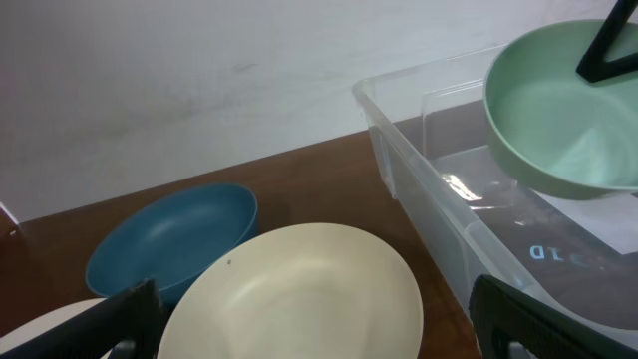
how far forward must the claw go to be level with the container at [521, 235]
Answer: About 18.8 cm
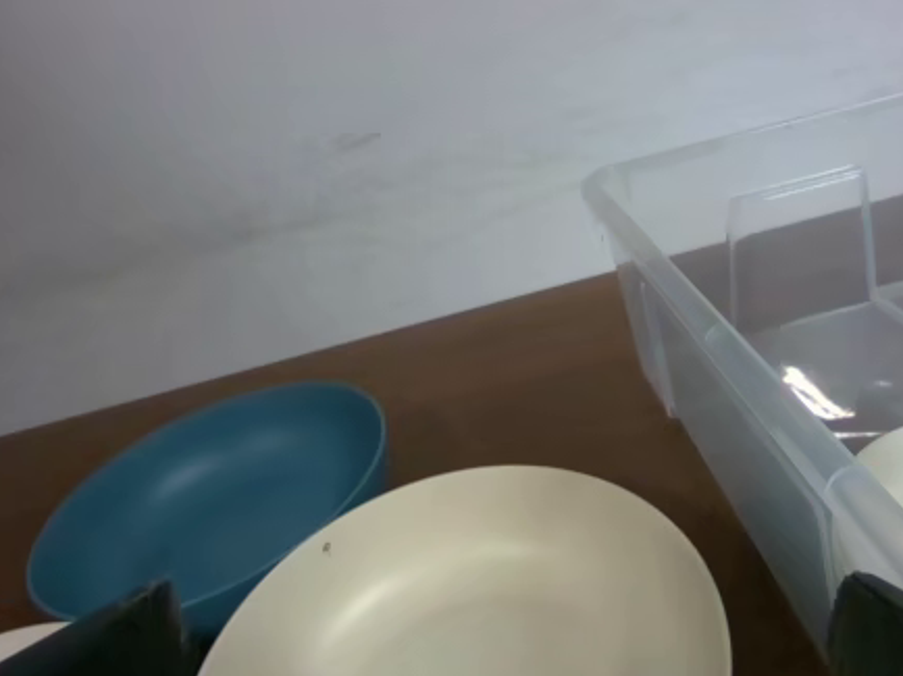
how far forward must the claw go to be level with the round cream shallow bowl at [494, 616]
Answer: About 16.1 cm
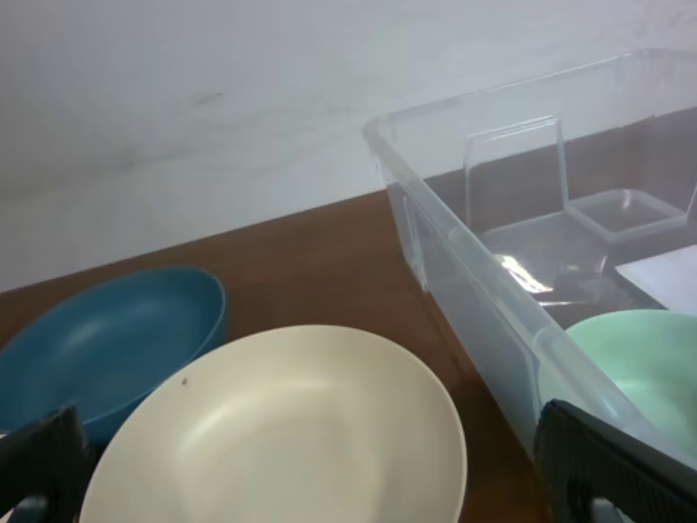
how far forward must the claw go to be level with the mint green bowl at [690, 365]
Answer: About 13.2 cm
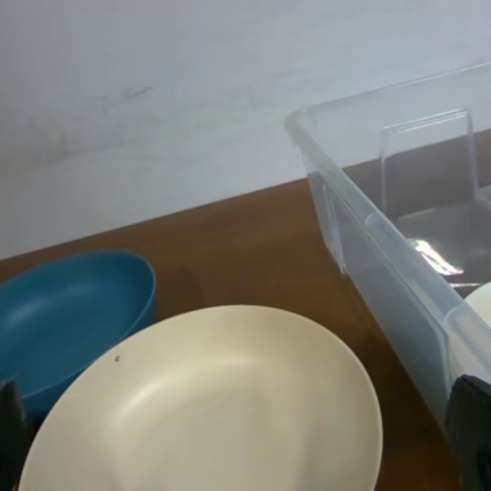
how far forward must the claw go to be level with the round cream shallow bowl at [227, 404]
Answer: About 16.1 cm
